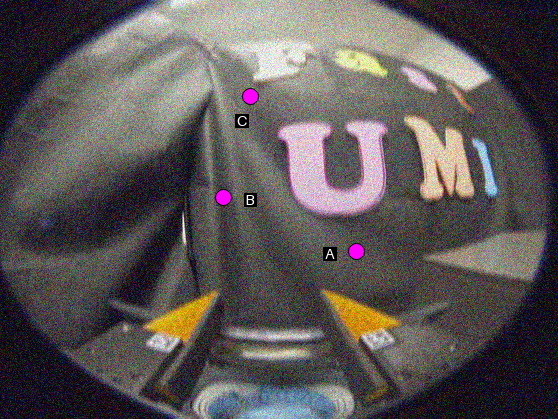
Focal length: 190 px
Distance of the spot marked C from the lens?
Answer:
53.3 centimetres.
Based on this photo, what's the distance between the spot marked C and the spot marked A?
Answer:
65.4 centimetres.
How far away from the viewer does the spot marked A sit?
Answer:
49.3 centimetres.
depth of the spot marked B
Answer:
49.3 centimetres.
